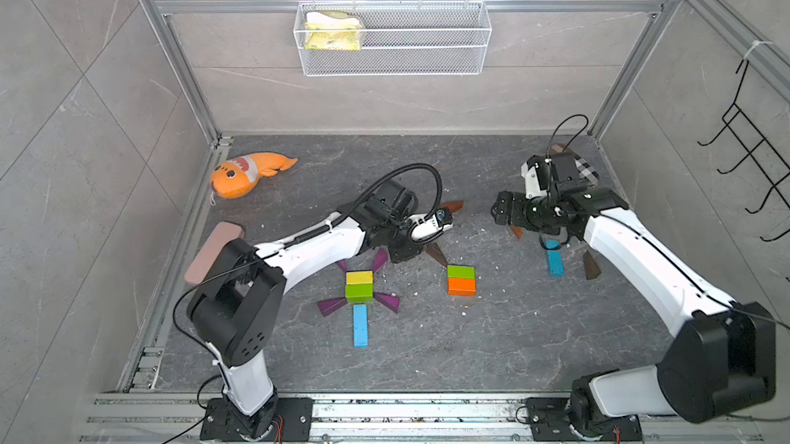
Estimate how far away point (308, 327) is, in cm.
86.5
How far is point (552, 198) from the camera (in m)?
0.69
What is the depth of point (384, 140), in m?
1.22
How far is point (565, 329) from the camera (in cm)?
86.2
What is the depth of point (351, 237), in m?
0.61
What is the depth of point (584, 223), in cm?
58.7
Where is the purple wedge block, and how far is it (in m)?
(336, 303), 0.873 m
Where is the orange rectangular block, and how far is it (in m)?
(459, 287), 0.897 m
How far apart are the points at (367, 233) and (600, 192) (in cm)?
36.4
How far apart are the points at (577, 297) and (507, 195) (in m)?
0.33
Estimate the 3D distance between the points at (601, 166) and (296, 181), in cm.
88.0
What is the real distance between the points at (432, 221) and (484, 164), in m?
0.45
